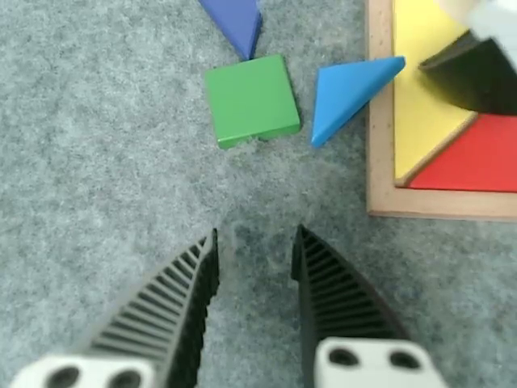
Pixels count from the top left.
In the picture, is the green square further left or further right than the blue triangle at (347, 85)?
left

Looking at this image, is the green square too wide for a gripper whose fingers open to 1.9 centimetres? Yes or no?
Yes

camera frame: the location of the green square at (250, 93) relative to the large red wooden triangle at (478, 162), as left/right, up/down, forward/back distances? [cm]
left: 8.8, up: 3.0, forward: 1.3

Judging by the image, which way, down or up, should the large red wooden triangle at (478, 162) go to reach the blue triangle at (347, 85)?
up

